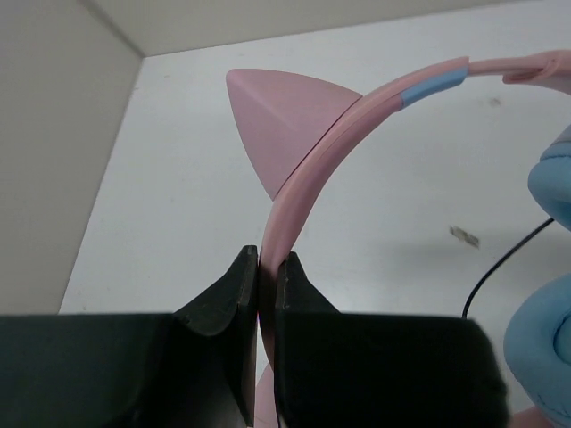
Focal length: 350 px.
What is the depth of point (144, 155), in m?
0.567
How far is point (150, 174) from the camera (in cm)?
54.8
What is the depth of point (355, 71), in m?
0.481
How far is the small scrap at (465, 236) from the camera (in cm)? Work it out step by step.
Real span ≈ 3.2 cm
Edge pixels: (450, 228), (478, 244)
Span in the image = √((478 - 450)² + (244 - 228)²) = 32 px
Depth = focal length × real span / span in the image = 350 × 3.2 / 32 = 35.0 cm
